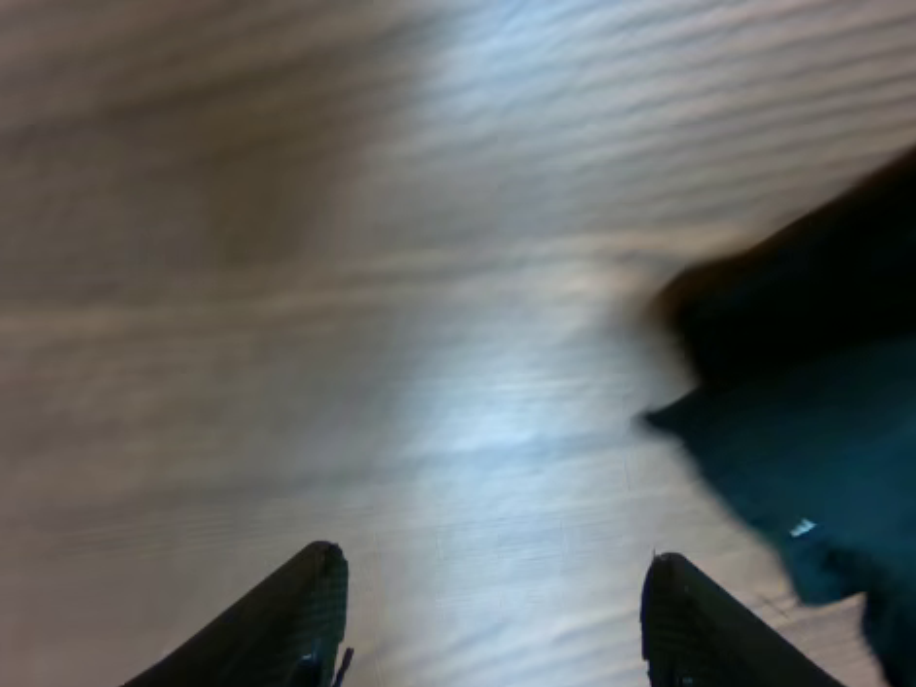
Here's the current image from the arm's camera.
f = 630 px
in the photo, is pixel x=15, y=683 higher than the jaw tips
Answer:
no
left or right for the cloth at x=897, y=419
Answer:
right
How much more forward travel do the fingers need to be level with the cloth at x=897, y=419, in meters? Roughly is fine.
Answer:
0.12 m
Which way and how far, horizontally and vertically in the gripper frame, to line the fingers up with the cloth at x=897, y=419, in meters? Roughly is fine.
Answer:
right by 0.14 m / down by 0.05 m
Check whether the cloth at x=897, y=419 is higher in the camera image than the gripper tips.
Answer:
yes
